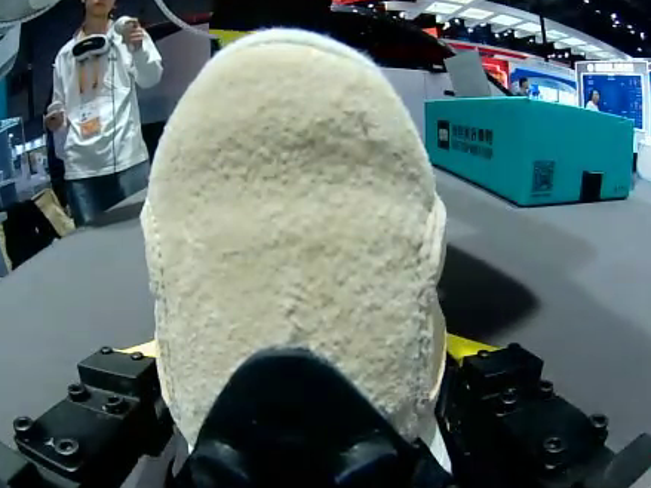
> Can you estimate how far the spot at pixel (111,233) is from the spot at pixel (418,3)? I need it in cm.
Somewhere around 566.1 centimeters.
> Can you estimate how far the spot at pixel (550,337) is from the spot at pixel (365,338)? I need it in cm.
Somewhere around 14.6 centimeters.
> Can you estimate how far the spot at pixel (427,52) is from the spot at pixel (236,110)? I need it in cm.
Somewhere around 288.3 centimeters.
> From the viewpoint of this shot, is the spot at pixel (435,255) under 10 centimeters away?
Yes.
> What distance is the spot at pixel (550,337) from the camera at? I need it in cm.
Somewhere near 14.0 centimeters.
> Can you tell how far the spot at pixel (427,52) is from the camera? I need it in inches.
It's 89.1 inches away.
